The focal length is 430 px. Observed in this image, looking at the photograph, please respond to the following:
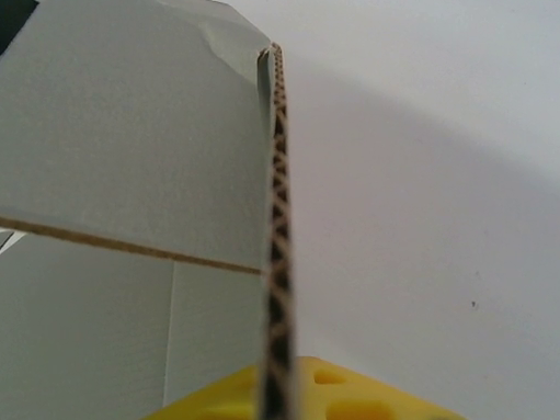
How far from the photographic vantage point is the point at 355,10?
423mm

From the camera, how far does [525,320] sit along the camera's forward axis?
0.802 ft

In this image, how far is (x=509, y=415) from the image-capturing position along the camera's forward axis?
0.722 ft

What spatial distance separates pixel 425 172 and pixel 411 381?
5.77 inches

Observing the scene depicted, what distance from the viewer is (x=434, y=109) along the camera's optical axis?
342mm

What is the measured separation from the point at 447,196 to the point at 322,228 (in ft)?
0.293

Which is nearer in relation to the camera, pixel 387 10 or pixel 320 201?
pixel 320 201

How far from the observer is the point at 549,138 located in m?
0.310

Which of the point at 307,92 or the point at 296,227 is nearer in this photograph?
the point at 296,227

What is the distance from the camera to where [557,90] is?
333 mm

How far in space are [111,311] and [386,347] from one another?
0.168 metres

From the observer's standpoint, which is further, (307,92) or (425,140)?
(307,92)

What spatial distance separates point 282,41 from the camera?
41.6 centimetres

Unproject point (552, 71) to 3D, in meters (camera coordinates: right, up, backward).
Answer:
(0.220, 0.111, -0.344)

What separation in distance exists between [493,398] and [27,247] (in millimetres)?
313

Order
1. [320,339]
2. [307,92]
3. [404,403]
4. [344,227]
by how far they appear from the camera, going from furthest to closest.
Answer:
[307,92] → [344,227] → [320,339] → [404,403]

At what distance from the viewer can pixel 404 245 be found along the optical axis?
0.925 feet

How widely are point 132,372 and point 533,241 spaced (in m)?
0.257

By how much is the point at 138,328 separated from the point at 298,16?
1.096ft

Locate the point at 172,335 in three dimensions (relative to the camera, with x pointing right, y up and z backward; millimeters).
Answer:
(-64, -75, -255)

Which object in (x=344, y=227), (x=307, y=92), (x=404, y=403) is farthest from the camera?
(x=307, y=92)

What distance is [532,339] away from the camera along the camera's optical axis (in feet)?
0.782

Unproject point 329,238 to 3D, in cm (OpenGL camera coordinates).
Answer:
(3.4, -2.0, -29.3)
